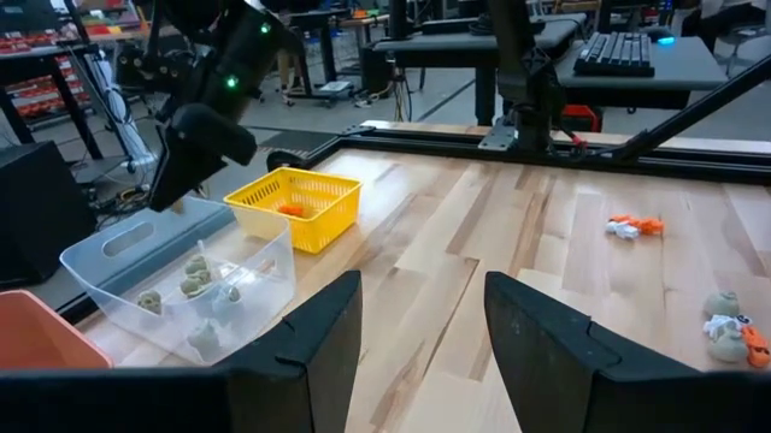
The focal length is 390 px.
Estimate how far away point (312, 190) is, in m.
0.56
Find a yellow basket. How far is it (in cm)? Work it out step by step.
Location: (322, 191)
Opposite edges: (227, 197), (354, 220)
Size in pixels = √((354 - 227)² + (220 - 197)²) = 129 px
Actual size ≈ 16.9 cm
Distance = focal length × actual size / size in pixels = 390 × 16.9 / 129 = 51.1 cm
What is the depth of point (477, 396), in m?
0.29
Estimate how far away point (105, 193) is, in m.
2.92
